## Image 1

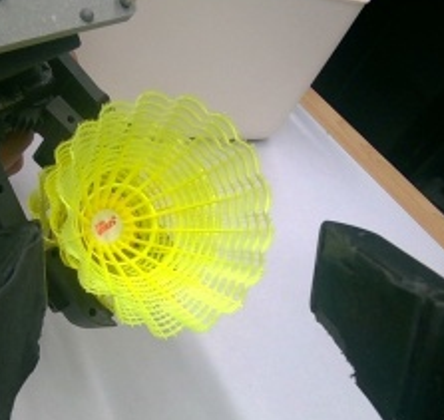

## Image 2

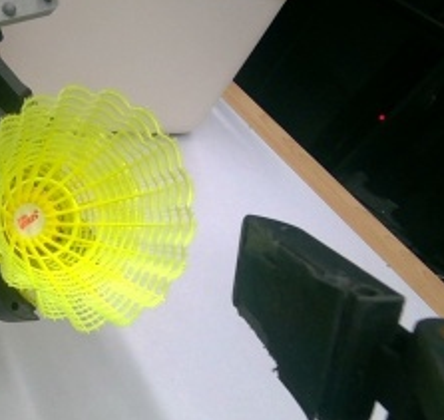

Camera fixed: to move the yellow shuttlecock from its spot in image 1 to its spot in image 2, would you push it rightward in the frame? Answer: no
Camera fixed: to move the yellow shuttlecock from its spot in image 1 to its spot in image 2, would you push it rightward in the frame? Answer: no
